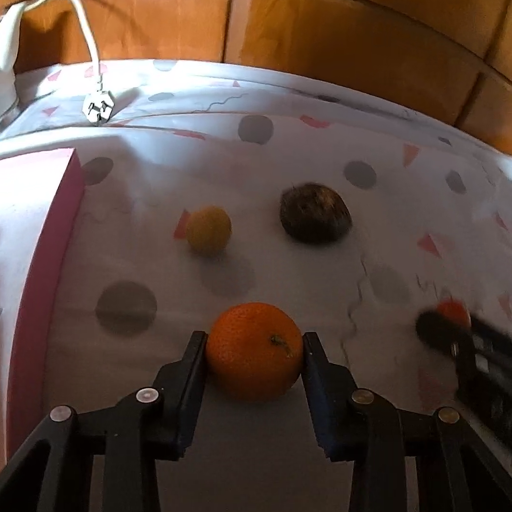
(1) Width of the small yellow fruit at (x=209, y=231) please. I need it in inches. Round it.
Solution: 1 in
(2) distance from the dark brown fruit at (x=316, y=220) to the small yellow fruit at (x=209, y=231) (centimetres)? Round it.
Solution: 6 cm
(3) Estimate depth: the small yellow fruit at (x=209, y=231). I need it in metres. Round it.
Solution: 0.15 m
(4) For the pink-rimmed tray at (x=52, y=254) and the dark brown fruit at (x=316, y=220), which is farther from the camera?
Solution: The dark brown fruit
